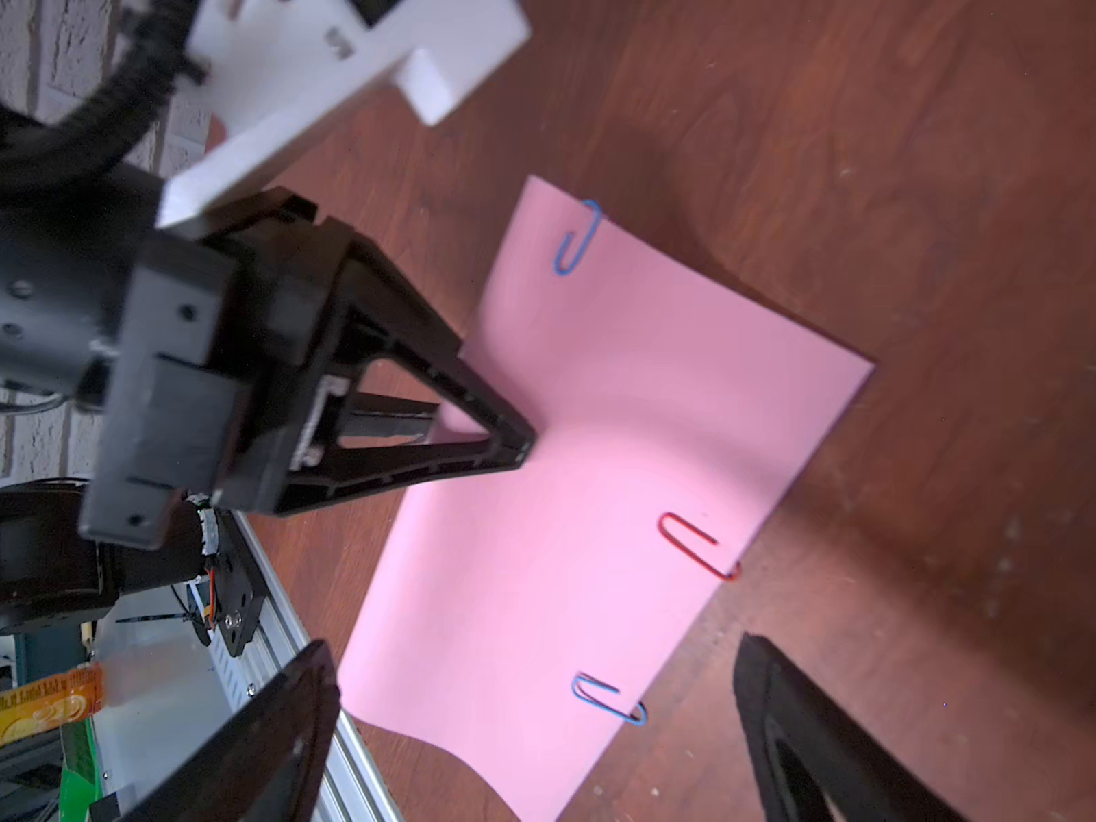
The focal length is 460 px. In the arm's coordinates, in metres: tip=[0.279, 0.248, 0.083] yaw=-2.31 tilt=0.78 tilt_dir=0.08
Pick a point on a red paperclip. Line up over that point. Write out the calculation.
Red paperclip: pixel (694, 546)
Where the gripper would land: (671, 573)
Gap right in the picture: about 0.008 m
Gap up in the picture: about 0.010 m
Picture right, in the arm's axes = (cos(yaw), sin(yaw)) = (cos(-2.31), sin(-2.31)) = (-0.674, -0.739)
Picture up, in the arm's axes = (-sin(yaw), cos(yaw)) = (0.739, -0.674)
Move = gap right * picture right + gap up * picture up = 0.008 * (-0.674, -0.739) + 0.010 * (0.739, -0.674) = (0.002, -0.013) m
New position = tip + move = (0.279, 0.248) + (0.002, -0.013) = (0.281, 0.235) m
Distance to move = sqrt(0.002^2 + (-0.013)^2) = 0.013 m
Lined up before moving (within 0.02 m)? 0.013 < 0.02, so yes
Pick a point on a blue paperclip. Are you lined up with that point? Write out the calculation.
Blue paperclip: pixel (605, 700)
Where the gripper would land: (671, 573)
Gap right in the picture: about -0.025 m
Gap up in the picture: about -0.047 m
Picture right, in the arm's axes = (cos(yaw), sin(yaw)) = (cos(-2.31), sin(-2.31)) = (-0.674, -0.739)
Picture up, in the arm's axes = (-sin(yaw), cos(yaw)) = (0.739, -0.674)
Move = gap right * picture right + gap up * picture up = -0.025 * (-0.674, -0.739) + (-0.047) * (0.739, -0.674) = (-0.018, 0.050) m
New position = tip + move = (0.279, 0.248) + (-0.018, 0.050) = (0.261, 0.298) m
Distance to move = sqrt((-0.018)^2 + 0.050^2) = 0.053 m
Lined up (within 0.02 m)? 0.053 >= 0.02, so no
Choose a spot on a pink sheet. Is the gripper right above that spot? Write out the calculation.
Pink sheet: pixel (616, 426)
Where the gripper would land: (671, 573)
Gap right in the picture: about -0.019 m
Gap up in the picture: about 0.046 m
Picture right, in the arm's axes = (cos(yaw), sin(yaw)) = (cos(-2.31), sin(-2.31)) = (-0.674, -0.739)
Picture up, in the arm's axes = (-sin(yaw), cos(yaw)) = (0.739, -0.674)
Move = gap right * picture right + gap up * picture up = -0.019 * (-0.674, -0.739) + 0.046 * (0.739, -0.674) = (0.047, -0.017) m
New position = tip + move = (0.279, 0.248) + (0.047, -0.017) = (0.326, 0.231) m
Distance to move = sqrt(0.047^2 + (-0.017)^2) = 0.050 m
Lined up (within 0.02 m)? 0.050 >= 0.02, so no
